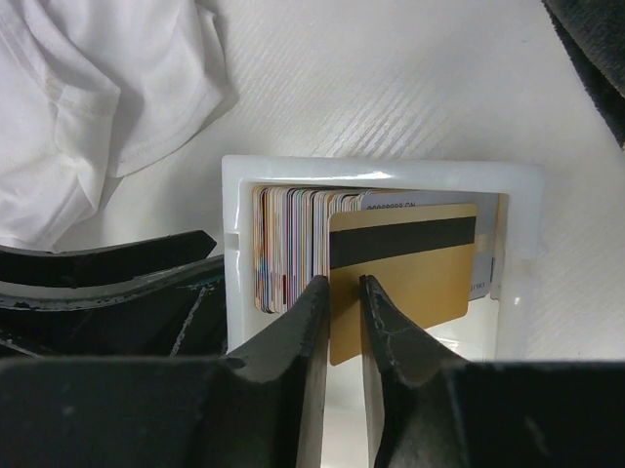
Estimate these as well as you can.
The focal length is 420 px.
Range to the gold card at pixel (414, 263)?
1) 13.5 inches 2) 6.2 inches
2) 6.2 inches
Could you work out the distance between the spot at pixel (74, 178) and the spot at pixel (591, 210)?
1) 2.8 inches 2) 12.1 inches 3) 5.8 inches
2) 12.1 inches
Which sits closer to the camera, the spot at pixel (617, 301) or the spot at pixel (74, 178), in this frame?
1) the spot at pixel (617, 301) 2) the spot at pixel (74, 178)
1) the spot at pixel (617, 301)
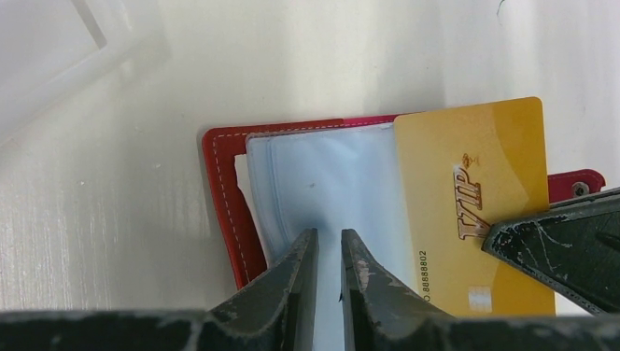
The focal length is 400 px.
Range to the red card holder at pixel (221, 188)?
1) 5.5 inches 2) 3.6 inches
1) 5.5 inches
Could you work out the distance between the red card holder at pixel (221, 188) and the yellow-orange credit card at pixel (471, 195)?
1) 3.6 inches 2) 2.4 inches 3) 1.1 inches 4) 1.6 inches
1) 3.6 inches
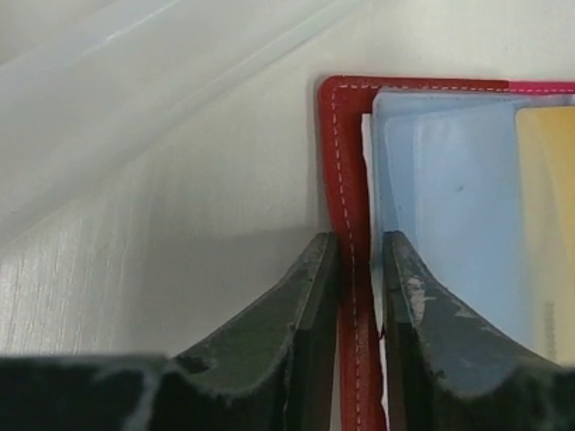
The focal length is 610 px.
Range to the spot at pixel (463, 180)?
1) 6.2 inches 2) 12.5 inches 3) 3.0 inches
1) 6.2 inches
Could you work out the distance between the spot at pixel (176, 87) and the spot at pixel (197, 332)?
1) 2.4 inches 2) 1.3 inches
1) 2.4 inches
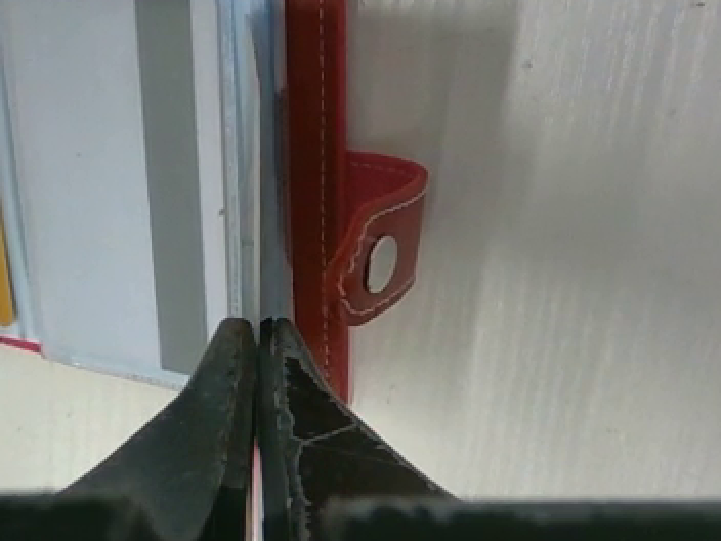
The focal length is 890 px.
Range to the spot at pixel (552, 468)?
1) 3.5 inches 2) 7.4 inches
2) 7.4 inches
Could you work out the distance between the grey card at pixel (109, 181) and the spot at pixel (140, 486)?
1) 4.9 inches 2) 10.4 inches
1) 4.9 inches
